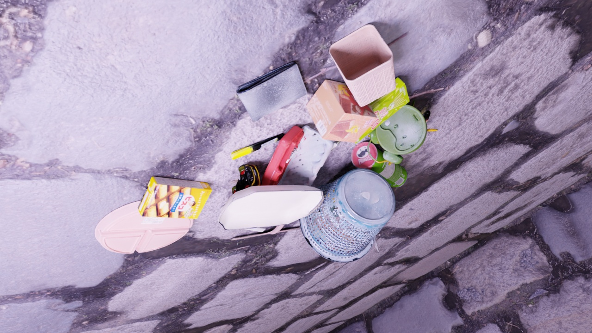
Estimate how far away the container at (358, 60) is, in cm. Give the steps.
Edges: (348, 34), (384, 95)
Physical span across the view ≈ 13.0 cm
Span in the image = √((384 − 348)² + (95 − 34)²) = 71 px
Focal length ≈ 420 px
Depth = focal length × physical span ÷ span in the image = 420 × 13.0 ÷ 71 = 76.9 cm
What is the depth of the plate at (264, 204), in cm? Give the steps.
Edges: (221, 209), (322, 201)
Physical span across the view ≈ 23.2 cm
Span in the image = √((322 − 221)² + (209 − 201)²) = 101 px
Depth = focal length × physical span ÷ span in the image = 420 × 23.2 ÷ 101 = 96.5 cm
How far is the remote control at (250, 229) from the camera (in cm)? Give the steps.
Edges: (220, 210), (265, 230)
Physical span across the view ≈ 13.0 cm
Span in the image = √((265 − 220)² + (230 − 210)²) = 49 px
Depth = focal length × physical span ÷ span in the image = 420 × 13.0 ÷ 49 = 111.4 cm
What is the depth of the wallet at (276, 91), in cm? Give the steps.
Edges: (243, 104), (301, 75)
Physical span across the view ≈ 12.1 cm
Span in the image = √((301 − 243)² + (104 − 75)²) = 65 px
Depth = focal length × physical span ÷ span in the image = 420 × 12.1 ÷ 65 = 78.2 cm
